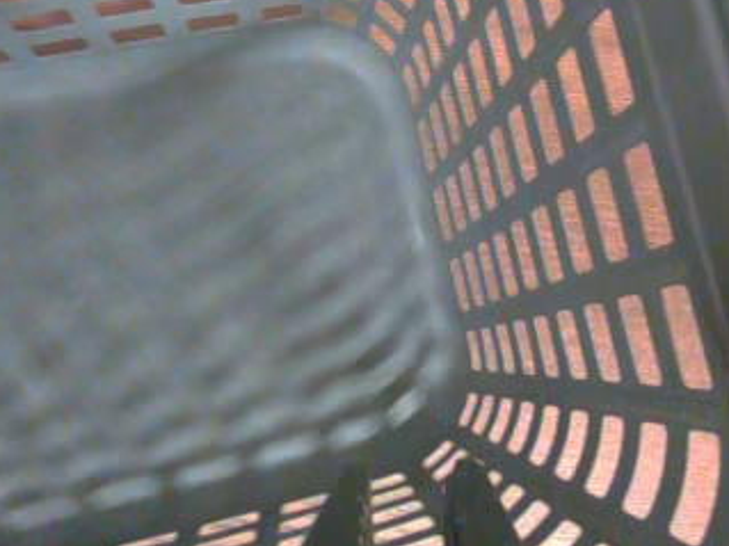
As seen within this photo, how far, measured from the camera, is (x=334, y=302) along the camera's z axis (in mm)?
380

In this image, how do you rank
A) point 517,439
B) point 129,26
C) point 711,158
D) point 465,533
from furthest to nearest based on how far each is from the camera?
point 129,26 → point 517,439 → point 711,158 → point 465,533

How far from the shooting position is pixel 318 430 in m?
0.372

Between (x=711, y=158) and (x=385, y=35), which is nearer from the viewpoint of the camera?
(x=711, y=158)

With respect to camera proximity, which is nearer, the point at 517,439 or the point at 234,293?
the point at 517,439

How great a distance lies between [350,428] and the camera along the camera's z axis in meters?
0.373

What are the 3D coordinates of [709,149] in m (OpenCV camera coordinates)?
(0.074, -0.026, 0.151)

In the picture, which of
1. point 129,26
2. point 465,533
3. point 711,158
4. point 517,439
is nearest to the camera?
point 465,533

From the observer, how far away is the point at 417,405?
0.375m

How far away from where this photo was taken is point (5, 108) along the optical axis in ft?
1.250

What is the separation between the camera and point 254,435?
371mm

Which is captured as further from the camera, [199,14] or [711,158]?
[199,14]

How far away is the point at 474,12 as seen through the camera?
268mm

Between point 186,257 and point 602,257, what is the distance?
232 millimetres

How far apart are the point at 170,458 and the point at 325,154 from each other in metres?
0.168

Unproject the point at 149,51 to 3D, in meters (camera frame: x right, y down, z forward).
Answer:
(-0.108, -0.113, 0.380)

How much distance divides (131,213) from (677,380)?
0.931ft

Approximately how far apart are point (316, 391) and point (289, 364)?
1.9cm

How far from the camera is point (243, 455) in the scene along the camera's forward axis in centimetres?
37.0

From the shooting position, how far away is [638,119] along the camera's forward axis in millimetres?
174

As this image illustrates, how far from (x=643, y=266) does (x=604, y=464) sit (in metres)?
0.064

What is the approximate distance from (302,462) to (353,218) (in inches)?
4.87

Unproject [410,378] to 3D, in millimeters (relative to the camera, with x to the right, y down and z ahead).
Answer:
(24, 53, 377)
